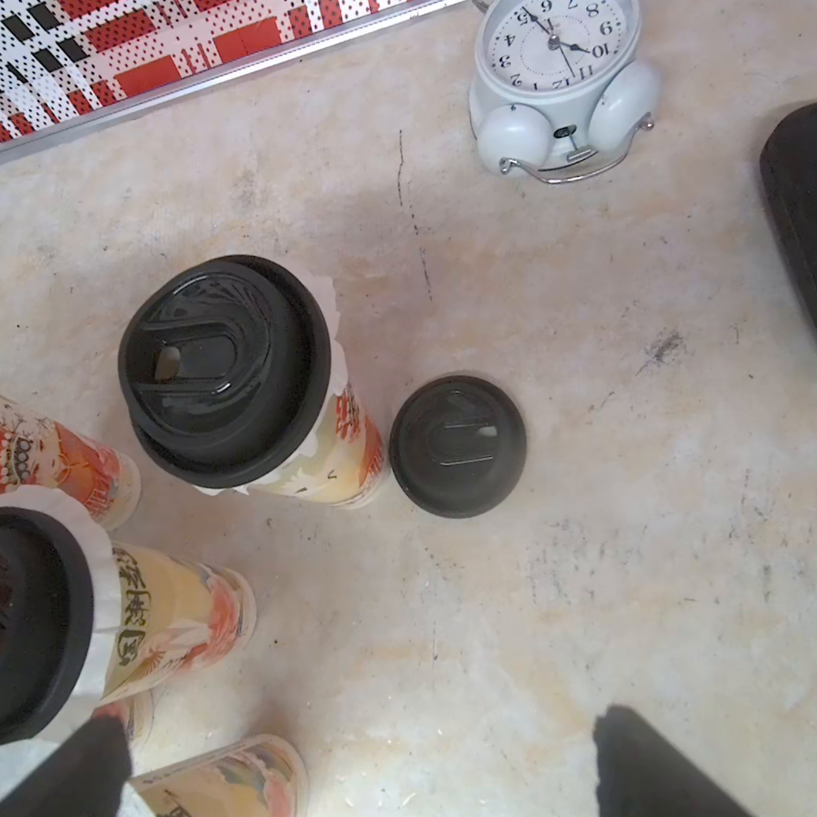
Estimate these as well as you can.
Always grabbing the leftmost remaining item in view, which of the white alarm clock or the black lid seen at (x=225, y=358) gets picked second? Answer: the white alarm clock
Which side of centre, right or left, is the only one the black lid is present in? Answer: left
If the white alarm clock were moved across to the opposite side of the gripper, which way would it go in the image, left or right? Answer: left
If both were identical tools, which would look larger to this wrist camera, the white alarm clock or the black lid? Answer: the black lid
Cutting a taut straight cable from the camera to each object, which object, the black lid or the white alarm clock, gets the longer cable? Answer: the white alarm clock
